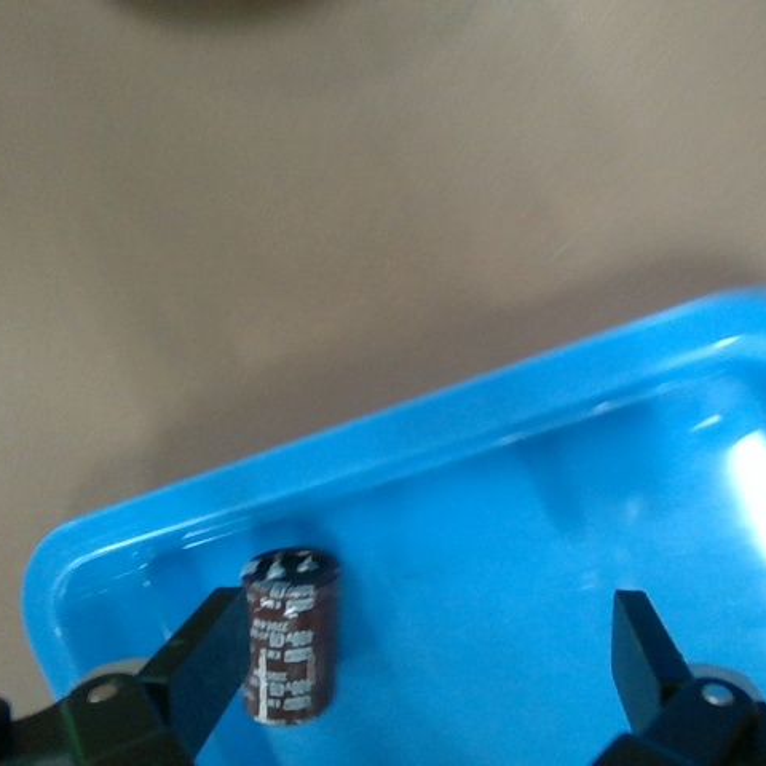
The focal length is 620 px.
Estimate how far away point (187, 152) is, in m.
0.192
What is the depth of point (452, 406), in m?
0.154
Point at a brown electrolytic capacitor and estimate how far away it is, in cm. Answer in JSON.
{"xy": [289, 655], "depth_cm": 18.2}
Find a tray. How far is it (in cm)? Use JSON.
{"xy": [431, 423], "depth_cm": 15.6}
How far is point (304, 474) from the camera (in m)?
0.166
